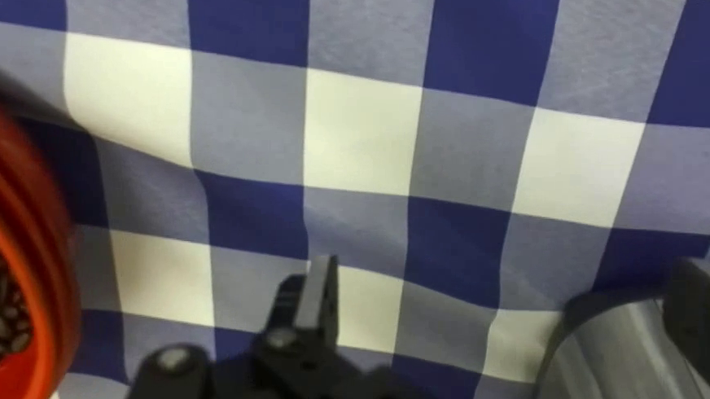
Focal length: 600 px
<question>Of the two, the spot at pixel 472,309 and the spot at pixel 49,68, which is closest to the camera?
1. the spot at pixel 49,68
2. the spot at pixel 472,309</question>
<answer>1. the spot at pixel 49,68</answer>
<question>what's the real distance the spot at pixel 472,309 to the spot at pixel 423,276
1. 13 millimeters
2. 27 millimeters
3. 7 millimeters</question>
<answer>2. 27 millimeters</answer>
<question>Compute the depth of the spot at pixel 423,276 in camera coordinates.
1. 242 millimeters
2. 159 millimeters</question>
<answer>1. 242 millimeters</answer>
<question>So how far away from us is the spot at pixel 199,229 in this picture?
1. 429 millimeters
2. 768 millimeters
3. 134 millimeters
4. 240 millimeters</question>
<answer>4. 240 millimeters</answer>
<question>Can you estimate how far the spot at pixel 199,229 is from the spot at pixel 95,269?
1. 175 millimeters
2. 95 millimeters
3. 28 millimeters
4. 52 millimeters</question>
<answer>4. 52 millimeters</answer>
